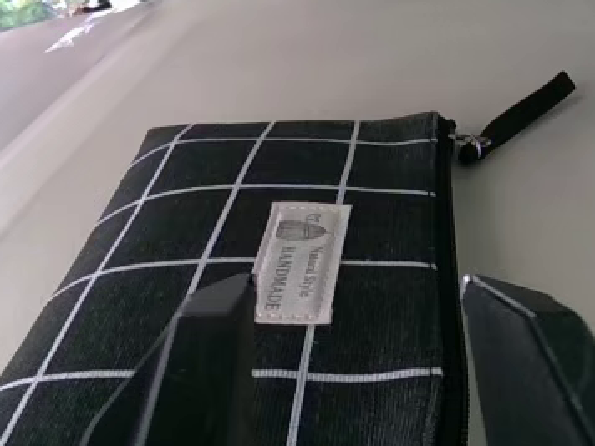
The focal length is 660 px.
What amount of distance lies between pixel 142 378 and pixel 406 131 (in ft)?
0.677

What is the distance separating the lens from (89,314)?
0.206 m

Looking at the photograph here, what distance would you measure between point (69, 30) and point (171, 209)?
18.68 inches

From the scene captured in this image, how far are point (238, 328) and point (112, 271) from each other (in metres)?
0.153

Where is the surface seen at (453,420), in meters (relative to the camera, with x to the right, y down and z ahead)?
(0.037, 0.046, 0.153)

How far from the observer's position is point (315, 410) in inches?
6.21

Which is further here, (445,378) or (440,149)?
(440,149)

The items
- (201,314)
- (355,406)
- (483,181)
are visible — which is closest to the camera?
(201,314)

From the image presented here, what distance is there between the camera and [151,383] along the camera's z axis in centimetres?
6.9

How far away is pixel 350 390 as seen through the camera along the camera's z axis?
0.162 metres

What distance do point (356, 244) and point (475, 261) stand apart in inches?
1.57

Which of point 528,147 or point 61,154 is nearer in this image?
point 528,147

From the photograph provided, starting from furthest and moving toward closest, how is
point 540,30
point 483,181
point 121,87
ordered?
point 121,87
point 540,30
point 483,181

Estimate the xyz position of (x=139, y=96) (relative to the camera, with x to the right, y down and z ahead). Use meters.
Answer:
(-0.098, -0.079, 0.425)

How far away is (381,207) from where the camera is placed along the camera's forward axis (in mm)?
223

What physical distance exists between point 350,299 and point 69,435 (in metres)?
0.081

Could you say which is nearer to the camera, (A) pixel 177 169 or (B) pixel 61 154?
(A) pixel 177 169

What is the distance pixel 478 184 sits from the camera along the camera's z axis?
24.8 cm

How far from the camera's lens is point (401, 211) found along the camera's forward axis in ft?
0.720

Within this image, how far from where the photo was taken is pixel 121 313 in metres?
0.203

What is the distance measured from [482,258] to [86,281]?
0.132 metres

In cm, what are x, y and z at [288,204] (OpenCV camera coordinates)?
(-0.3, -0.6, 23.6)

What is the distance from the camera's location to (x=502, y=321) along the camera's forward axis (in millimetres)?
86
